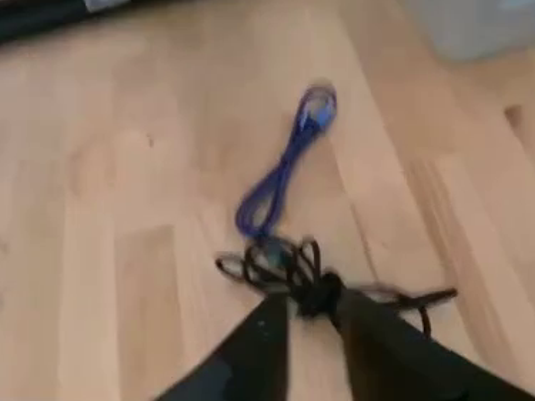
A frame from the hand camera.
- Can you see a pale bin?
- yes
